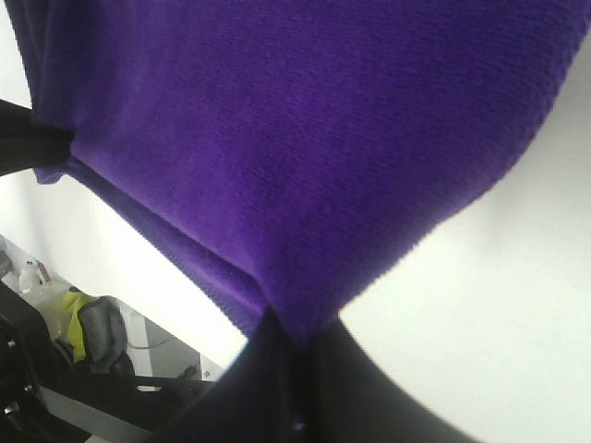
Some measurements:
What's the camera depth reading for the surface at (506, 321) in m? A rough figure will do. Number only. 0.19
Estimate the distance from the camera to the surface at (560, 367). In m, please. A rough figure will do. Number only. 0.19
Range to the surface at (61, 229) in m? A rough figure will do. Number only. 0.42
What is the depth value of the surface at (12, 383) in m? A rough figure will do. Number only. 0.52
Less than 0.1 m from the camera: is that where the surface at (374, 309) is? no
